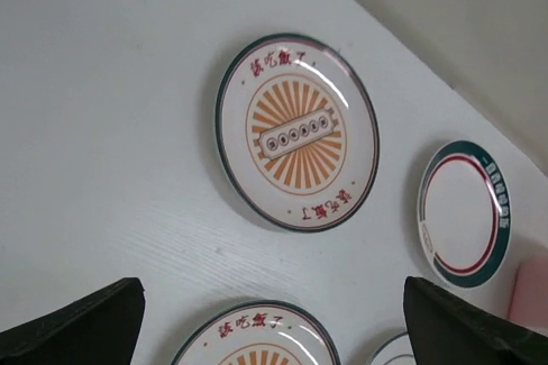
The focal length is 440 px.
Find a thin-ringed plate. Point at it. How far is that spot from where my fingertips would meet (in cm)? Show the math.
Where the fingertips would meet: pixel (270, 286), depth ≈ 14.9 cm
Thin-ringed plate: pixel (295, 122), depth ≈ 40.8 cm
Forward = object depth − fingertip depth = 40.8 − 14.9 = 25.9 cm
Right of the fingertips ≈ 1.4 cm
Down from the fingertips ≈ -12.4 cm
Straight-line distance = √(forward² + right² + down²) = √(25.9² + 1.4² + (-12.4)²) = 28.7 cm
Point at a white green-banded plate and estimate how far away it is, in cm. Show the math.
Location: (462, 204)
Edges: (463, 140), (463, 286)
Span in pixels = 286 − 140 = 146 px
Physical span ≈ 17.4 cm
Depth = focal length × physical span / span in pixels = 440 × 17.4 / 146 = 52.4 cm
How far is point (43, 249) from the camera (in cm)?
29.8
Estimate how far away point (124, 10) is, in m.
0.328
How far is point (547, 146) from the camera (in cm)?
60.4
